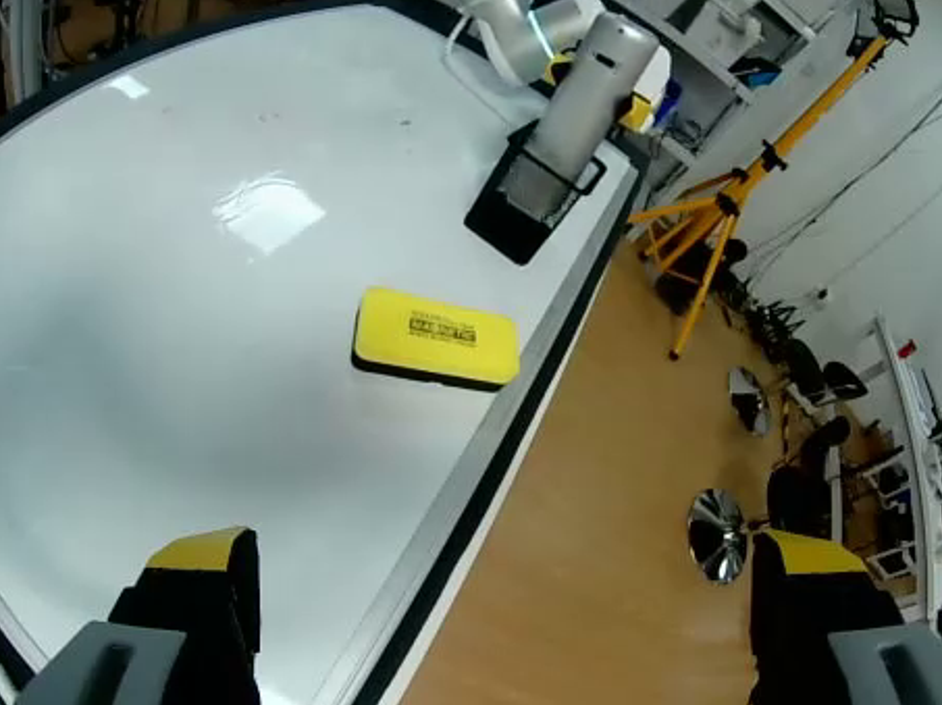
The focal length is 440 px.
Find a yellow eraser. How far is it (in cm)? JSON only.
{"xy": [414, 337], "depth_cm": 27.2}
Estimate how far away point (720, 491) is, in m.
1.502
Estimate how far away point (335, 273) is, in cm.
29.8
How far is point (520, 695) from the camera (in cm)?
85.0
